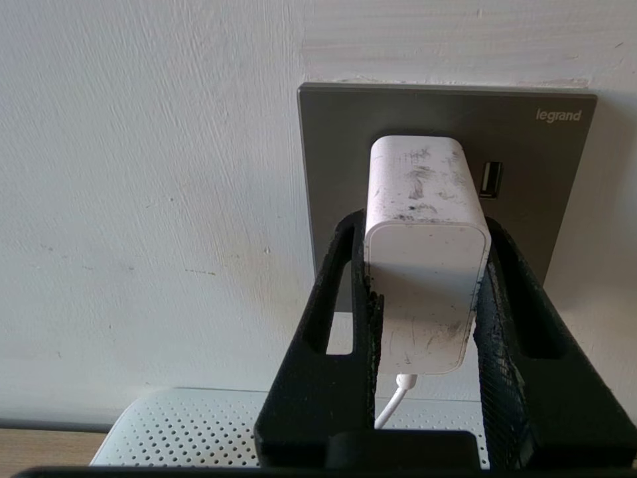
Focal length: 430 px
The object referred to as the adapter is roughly 0.068 meters long.
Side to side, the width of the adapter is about 0.029 meters.
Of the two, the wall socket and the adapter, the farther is the wall socket.
